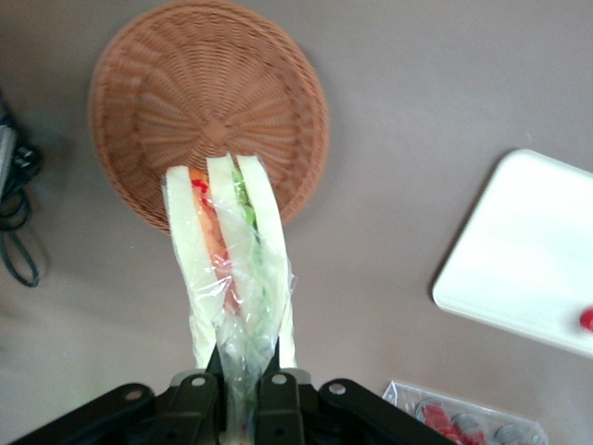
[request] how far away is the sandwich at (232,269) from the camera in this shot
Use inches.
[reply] About 5.9 in.
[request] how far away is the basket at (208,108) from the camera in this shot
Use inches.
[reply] About 18.4 in.
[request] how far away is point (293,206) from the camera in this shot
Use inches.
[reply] About 18.5 in.
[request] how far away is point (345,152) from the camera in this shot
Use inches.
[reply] About 19.7 in.
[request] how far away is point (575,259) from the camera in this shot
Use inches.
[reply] About 21.8 in.
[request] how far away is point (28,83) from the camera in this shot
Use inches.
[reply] About 18.6 in.
